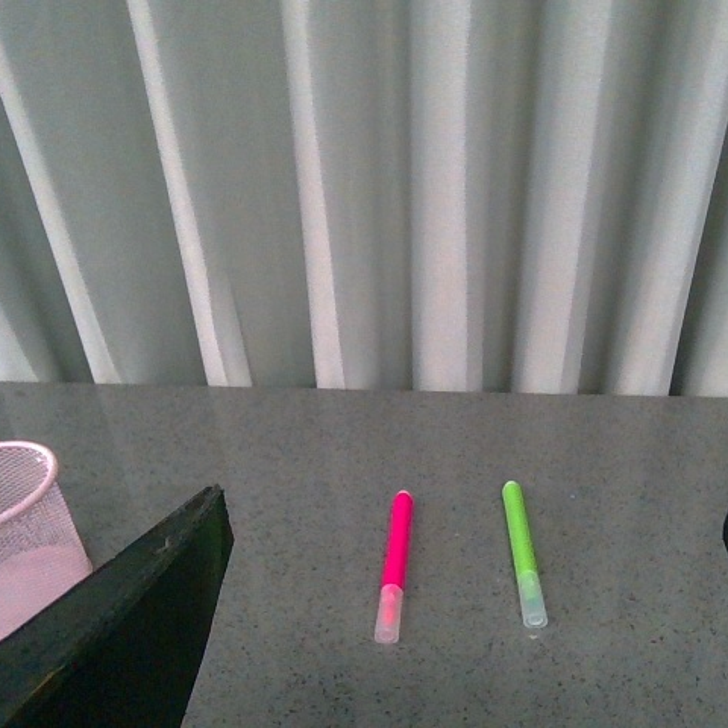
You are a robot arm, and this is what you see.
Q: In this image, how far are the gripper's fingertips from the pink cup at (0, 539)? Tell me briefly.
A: The pink cup at (0, 539) is 13.6 inches away.
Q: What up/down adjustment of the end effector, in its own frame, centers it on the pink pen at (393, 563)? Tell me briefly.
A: Go 10.3 inches down.
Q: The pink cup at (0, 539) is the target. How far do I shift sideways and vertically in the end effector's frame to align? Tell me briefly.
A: It's 9.6 inches left and 7.1 inches down.
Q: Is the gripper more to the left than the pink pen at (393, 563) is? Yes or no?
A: no
